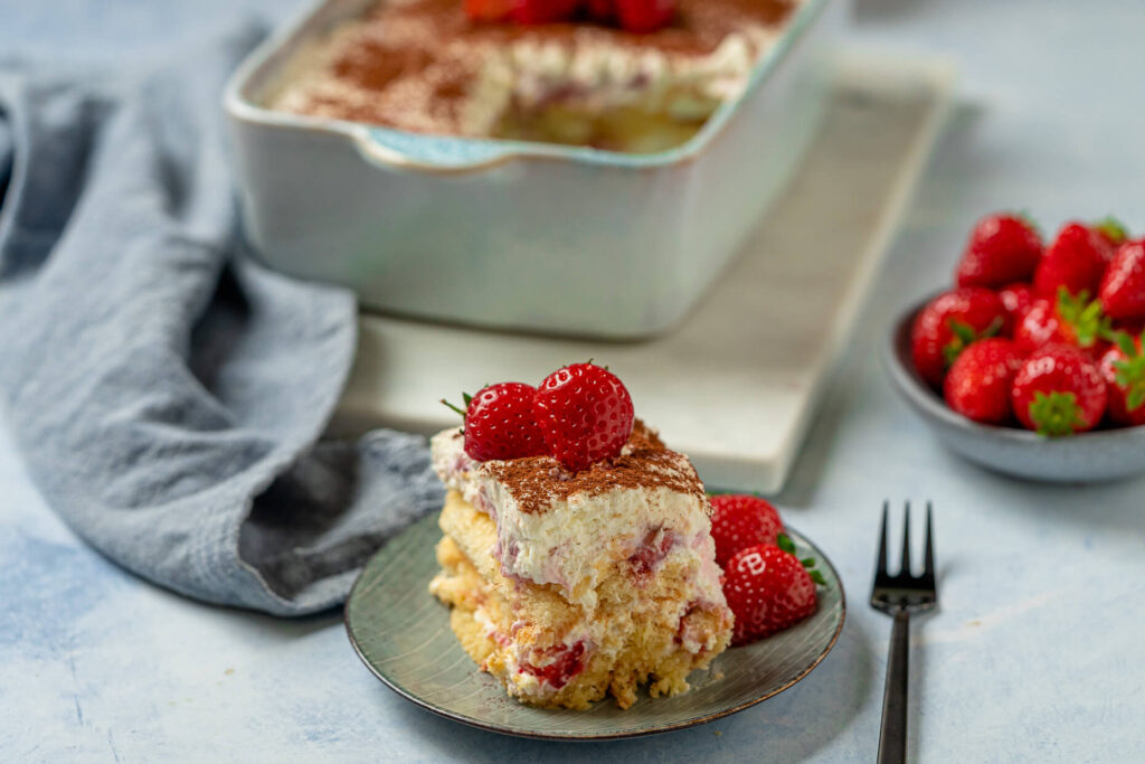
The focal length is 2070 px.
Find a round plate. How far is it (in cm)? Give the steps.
Position in the image: (483, 703)
Edge pixels: (349, 633), (806, 675)
Apparent span = √((806 - 349)² + (675 - 633)²) = 459 px
Actual span ≈ 15.0 cm
Distance = focal length × actual span / apparent span = 2070 × 15.0 / 459 = 67.6 cm
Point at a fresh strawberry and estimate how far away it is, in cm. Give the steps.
Position in the image: (583, 415)
Edge pixels: (570, 366), (595, 461)
Apparent span = √((595 - 570)² + (461 - 366)²) = 98 px
Actual span ≈ 3.1 cm
Distance = focal length × actual span / apparent span = 2070 × 3.1 / 98 = 65.5 cm
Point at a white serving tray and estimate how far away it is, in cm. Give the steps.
Position in the image: (740, 324)
Edge pixels: (337, 430), (946, 109)
Apparent span = √((946 - 337)² + (430 - 109)²) = 688 px
Actual span ≈ 29.9 cm
Distance = focal length × actual span / apparent span = 2070 × 29.9 / 688 = 90.0 cm
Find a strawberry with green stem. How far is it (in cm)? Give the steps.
Position in the image: (769, 588)
Edge pixels: (731, 642), (795, 547)
Apparent span = √((795 - 731)² + (642 - 547)²) = 115 px
Actual span ≈ 3.8 cm
Distance = focal length × actual span / apparent span = 2070 × 3.8 / 115 = 68.4 cm
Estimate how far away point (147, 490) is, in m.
0.781
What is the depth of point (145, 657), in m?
0.718
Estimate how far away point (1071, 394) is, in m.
0.749
